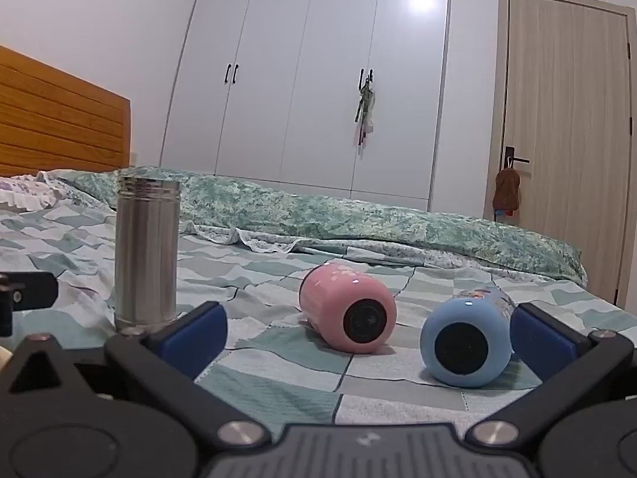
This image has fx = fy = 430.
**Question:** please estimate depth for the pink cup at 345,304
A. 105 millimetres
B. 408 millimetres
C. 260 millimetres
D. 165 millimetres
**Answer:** B.

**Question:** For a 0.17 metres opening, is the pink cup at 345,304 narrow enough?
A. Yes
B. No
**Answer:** A.

